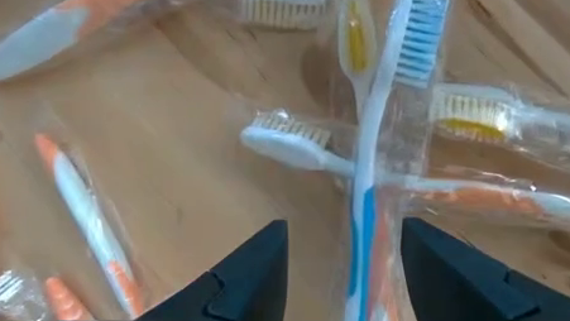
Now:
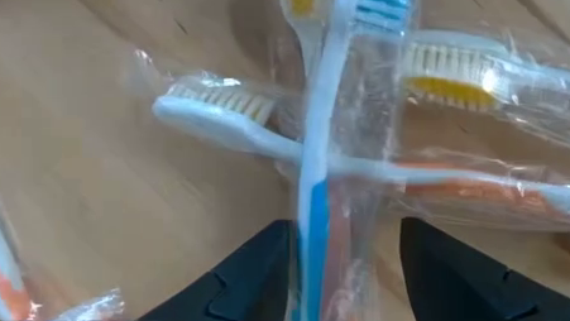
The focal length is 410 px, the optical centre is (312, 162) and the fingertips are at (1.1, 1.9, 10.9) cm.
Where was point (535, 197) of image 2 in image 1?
[525, 202]
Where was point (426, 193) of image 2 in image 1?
[446, 199]
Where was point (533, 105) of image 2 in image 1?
[533, 138]
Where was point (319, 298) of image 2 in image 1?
[372, 279]
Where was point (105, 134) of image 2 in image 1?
[202, 157]
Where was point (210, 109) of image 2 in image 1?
[285, 136]
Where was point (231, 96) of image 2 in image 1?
[301, 127]
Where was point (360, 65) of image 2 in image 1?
[399, 106]
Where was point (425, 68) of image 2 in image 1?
[454, 112]
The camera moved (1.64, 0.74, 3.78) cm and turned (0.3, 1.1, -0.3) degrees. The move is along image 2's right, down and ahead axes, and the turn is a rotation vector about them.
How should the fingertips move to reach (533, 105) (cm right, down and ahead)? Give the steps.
Match in image 1: (533, 138)
Lens distortion: small
With the camera's turn undone = (533, 138) rotated by (-0.3, -1.1, 0.3) degrees = (523, 142)
Shift in y = 142 - 105 = 37 px
Pixels from centre = 142 - 162 = -20 px
Depth = (focal length × move down - pixels from centre × move ahead) / shift = (410 × 0.74 - (-20) × 3.78) / 37 = (303.4 - (-75.6)) / 37 = 379 / 37 = 10.2 cm
Right of the camera = (x - centre x) × depth / focal length = (533 - 312) × 10.2 / 410 = 5.5 cm
Down from the camera = (y - centre y) × depth / focal length = (105 - 162) × 10.2 / 410 = -1.4 cm
Offset = (right, down, depth) - fingertips = (5.5, -1.4, 10.2) - (1.1, 1.9, 10.9) = (4.4, -3.3, -0.7) cm
Between the fingers? no
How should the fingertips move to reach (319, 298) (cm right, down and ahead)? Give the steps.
Match in image 1: (372, 279)
Lens distortion: small
With the camera's turn undone = (372, 279) rotated by (-0.3, -1.1, 0.3) degrees = (363, 281)
Shift in x = 363 - 319 = 44 px
Pixels from centre = 363 - 312 = 51 px
Depth = (focal length × move right - pixels from centre × move ahead) / shift = (410 × 1.64 - 51 × 3.78) / 44 = (672.4 - 192.78) / 44 = 479.62 / 44 = 10.9 cm
Right of the camera = (x - centre x) × depth / focal length = (319 - 312) × 10.9 / 410 = 0.2 cm
Down from the camera = (y - centre y) × depth / focal length = (298 - 162) × 10.9 / 410 = 3.6 cm
Offset = (right, down, depth) - fingertips = (0.2, 3.6, 10.9) - (1.1, 1.9, 10.9) = (-0.9, 1.7, 0.0) cm
Between the fingers? maybe
